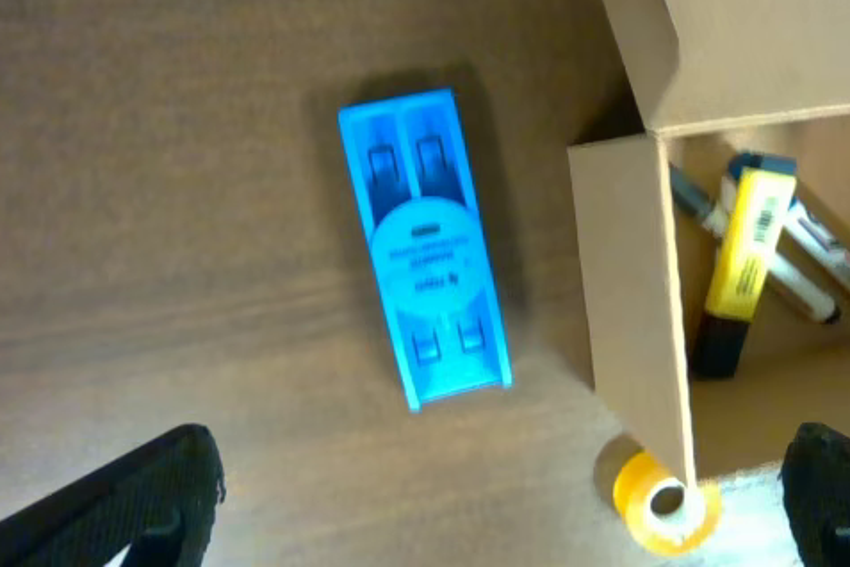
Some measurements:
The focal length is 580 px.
Question: Robot, is the box near (x=799, y=29) under 9 cm from your finger tips? Reply YES or NO.
Answer: NO.

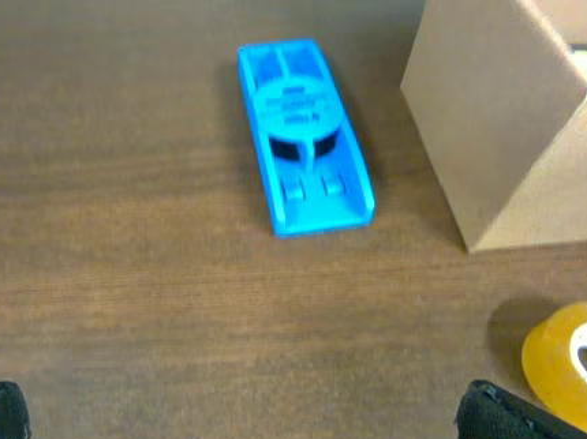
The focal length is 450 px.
Question: Robot, is the box near (x=554, y=149) under 8 cm from your finger tips? Reply YES or NO.
Answer: NO.

